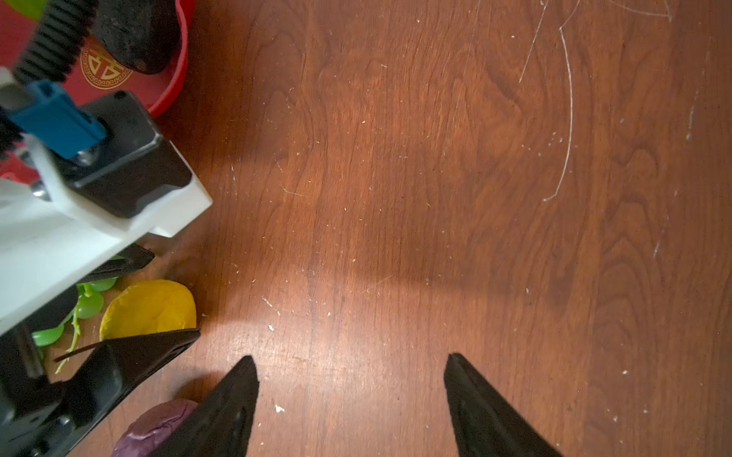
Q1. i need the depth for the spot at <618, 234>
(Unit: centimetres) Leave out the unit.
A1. 16.9

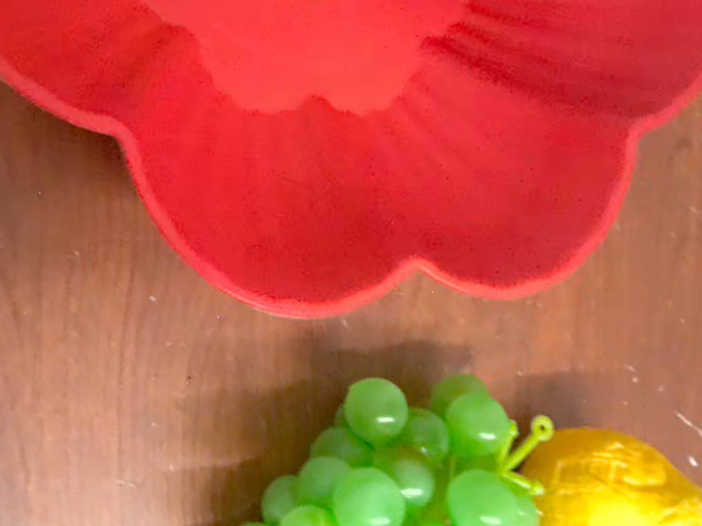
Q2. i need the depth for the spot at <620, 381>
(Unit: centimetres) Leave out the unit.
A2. 31.1

